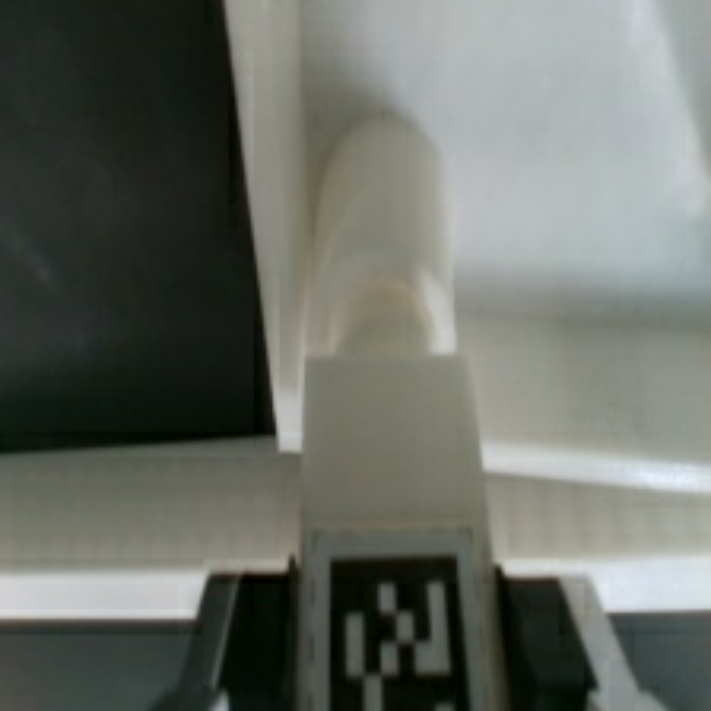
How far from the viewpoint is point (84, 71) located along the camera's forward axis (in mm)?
121

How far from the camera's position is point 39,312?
0.159 metres

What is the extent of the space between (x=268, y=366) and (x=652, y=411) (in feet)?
0.363

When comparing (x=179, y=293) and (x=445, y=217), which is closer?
(x=445, y=217)

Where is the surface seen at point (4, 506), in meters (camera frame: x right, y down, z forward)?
(-0.132, 0.033, 0.186)

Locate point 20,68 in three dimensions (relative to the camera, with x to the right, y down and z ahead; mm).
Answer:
(-82, -38, 121)

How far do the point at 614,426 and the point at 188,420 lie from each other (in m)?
0.136

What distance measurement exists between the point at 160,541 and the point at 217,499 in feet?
0.067

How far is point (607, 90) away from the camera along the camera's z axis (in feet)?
0.364

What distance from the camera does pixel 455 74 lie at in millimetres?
112

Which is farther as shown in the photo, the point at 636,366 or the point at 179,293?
the point at 179,293

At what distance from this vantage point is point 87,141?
129 mm

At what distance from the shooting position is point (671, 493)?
148 millimetres

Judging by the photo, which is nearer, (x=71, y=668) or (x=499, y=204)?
(x=499, y=204)

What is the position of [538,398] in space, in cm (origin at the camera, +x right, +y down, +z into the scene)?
(4.5, 0.7, 12.9)

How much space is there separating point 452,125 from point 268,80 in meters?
0.047

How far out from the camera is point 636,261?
0.428ft

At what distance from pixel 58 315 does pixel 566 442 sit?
0.152m

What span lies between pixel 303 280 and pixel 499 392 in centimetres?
5.4

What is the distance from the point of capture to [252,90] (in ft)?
0.288

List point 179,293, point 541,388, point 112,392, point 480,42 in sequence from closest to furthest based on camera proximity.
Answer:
point 480,42
point 541,388
point 179,293
point 112,392

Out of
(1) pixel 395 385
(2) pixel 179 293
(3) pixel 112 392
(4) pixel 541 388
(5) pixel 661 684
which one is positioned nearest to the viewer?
(1) pixel 395 385

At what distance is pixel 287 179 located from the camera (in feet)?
0.336
